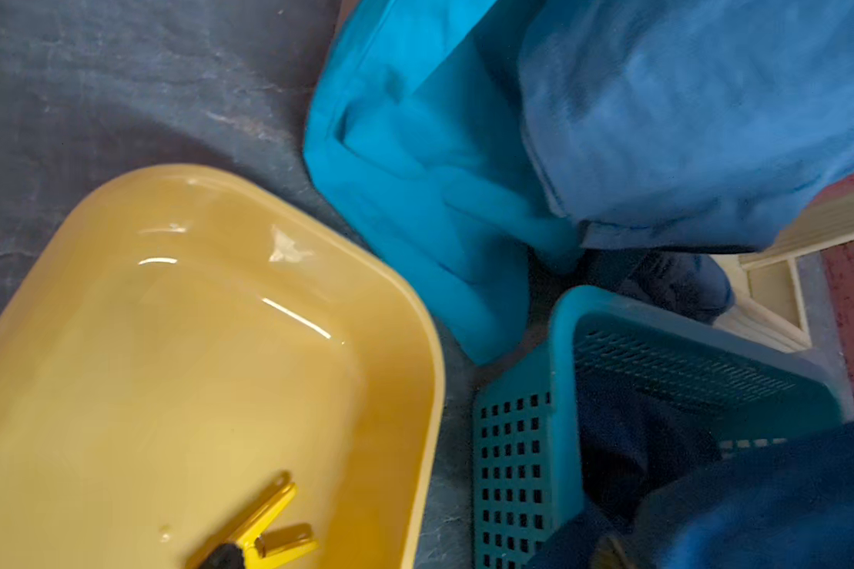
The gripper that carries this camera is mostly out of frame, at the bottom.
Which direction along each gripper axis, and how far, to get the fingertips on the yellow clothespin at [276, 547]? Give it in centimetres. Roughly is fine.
Go 7 centimetres left, 12 centimetres down and 9 centimetres forward.

